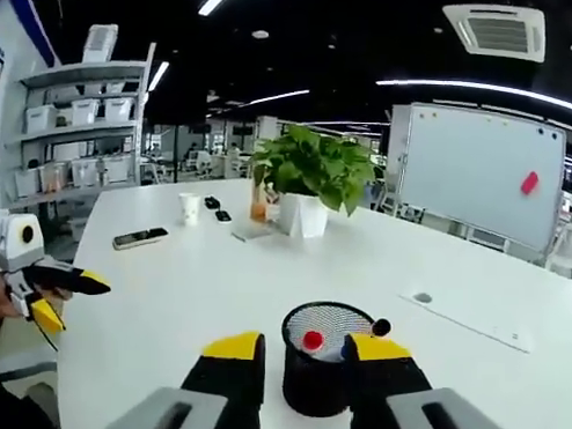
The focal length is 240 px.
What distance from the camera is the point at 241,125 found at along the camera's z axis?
17.603 ft

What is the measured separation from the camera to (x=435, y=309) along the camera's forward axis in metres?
0.36

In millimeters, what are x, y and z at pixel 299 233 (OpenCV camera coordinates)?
(39, 54, 709)

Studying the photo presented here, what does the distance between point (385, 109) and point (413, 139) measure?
417.6 centimetres

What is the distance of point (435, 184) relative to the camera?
1.10 m

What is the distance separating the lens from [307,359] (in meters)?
0.16

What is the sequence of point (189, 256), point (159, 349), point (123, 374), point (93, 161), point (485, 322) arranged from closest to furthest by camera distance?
point (123, 374)
point (159, 349)
point (485, 322)
point (189, 256)
point (93, 161)

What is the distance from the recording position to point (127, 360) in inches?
8.61

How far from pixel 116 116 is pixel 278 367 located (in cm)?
244.3

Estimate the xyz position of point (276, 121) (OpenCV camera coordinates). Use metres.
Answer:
(-0.235, -2.129, 5.312)

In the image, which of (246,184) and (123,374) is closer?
(123,374)

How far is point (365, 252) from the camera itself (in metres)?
0.62

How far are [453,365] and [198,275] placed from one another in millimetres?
472

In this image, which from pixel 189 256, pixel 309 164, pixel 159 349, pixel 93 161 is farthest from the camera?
pixel 93 161

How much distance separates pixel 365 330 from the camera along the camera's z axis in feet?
0.66

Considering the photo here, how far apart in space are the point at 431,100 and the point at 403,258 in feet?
15.57

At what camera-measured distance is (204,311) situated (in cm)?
34.7

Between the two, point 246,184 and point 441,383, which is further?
point 246,184

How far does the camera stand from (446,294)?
414mm

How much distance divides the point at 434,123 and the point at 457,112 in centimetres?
15.1

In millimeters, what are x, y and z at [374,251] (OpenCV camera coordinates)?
(243, 101, 634)

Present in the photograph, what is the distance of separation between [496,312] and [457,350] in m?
0.18

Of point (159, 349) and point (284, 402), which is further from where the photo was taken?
point (159, 349)
